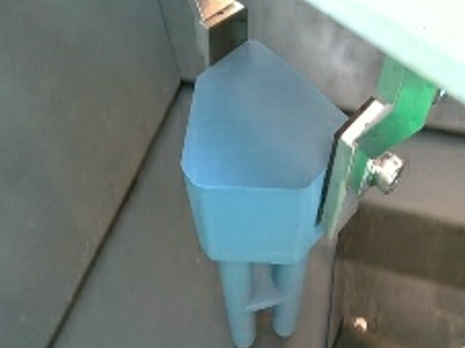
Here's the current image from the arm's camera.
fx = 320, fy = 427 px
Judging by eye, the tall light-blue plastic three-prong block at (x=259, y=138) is 0.149 metres from the camera.
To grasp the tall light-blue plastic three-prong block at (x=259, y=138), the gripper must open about 0.059 metres.
